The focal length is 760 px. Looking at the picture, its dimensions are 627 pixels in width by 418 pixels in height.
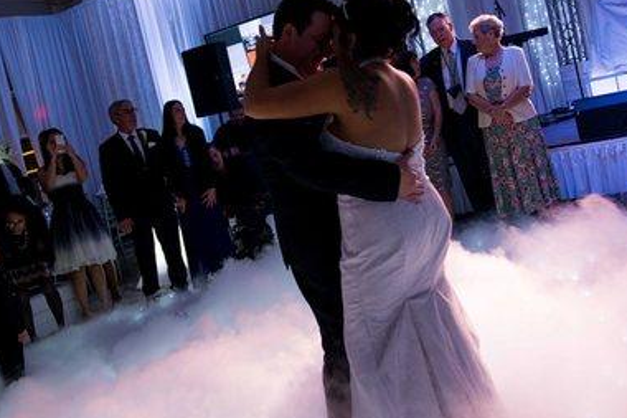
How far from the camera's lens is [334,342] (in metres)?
2.29

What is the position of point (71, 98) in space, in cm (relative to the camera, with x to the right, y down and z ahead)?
(-387, -177, 1201)

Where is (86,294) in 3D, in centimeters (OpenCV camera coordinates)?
(-177, 67, 592)

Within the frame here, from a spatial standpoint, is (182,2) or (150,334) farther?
(182,2)

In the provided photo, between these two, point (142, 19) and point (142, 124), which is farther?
point (142, 19)

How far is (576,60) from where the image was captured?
292 inches

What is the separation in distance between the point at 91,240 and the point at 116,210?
0.42 meters

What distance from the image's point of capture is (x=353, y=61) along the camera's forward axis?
1.91 m

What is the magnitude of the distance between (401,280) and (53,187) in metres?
4.15

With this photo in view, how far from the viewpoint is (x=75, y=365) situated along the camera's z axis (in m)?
4.49

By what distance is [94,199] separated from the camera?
9812 millimetres

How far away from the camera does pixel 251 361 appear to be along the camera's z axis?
362 cm

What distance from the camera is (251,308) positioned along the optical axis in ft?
14.8

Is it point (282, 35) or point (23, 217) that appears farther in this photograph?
point (23, 217)

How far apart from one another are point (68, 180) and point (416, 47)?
4.55 metres

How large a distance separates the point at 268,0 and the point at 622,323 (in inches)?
315

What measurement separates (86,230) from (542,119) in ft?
14.9

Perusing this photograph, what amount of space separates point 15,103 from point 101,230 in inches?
261

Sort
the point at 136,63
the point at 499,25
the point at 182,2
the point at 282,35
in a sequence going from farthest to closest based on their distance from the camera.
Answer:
the point at 182,2
the point at 136,63
the point at 499,25
the point at 282,35

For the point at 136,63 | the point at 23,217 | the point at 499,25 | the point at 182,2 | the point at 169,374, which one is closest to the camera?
the point at 169,374

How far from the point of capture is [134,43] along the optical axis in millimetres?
6784

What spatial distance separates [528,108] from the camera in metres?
4.77

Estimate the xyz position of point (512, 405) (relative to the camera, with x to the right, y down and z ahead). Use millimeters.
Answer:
(654, 645, 2535)
